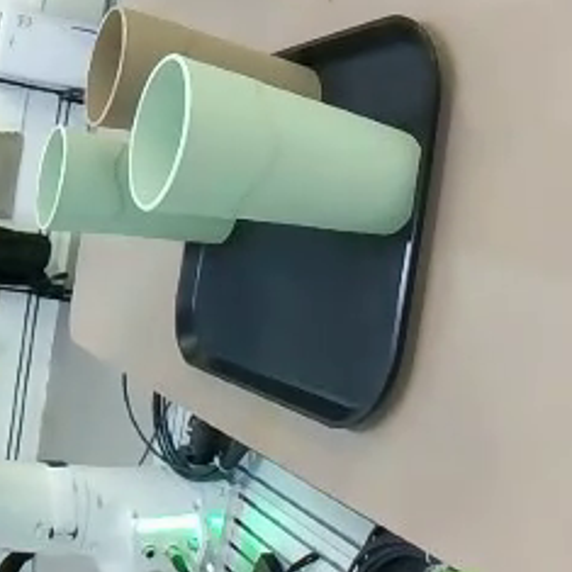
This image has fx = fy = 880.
Prompt: If the photo is cropped starting at the lower edge, would the brown cup at pixel x=135, y=42 be removed before the mint cup at pixel x=227, y=147?
Response: No

Prompt: Is the brown cup at pixel x=135, y=42 lost if only the right half of the frame is kept?
Response: Yes

Prompt: After rotating the image a quarter turn to the left, would the mint cup at pixel x=227, y=147 sit above or below the brown cup at pixel x=135, y=42?
Response: Above

